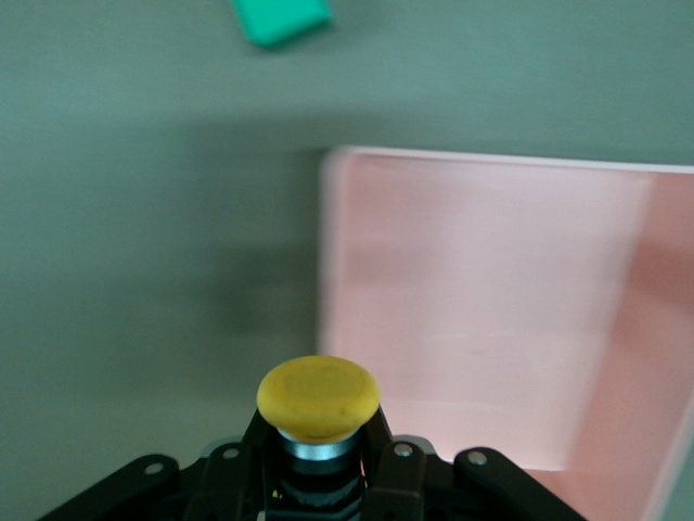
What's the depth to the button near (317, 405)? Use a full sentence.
The distance from the camera to the button near (317, 405) is 12.7 cm.
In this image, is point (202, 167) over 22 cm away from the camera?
Yes
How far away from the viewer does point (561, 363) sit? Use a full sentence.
In this image, the depth of point (561, 363) is roughly 36.6 cm.
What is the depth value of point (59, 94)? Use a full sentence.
The z-distance from the camera to point (59, 94) is 32.3 cm.
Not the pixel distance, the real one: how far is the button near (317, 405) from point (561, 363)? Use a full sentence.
The actual distance between the button near (317, 405) and point (561, 363) is close to 31.2 cm.
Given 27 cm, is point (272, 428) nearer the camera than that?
Yes
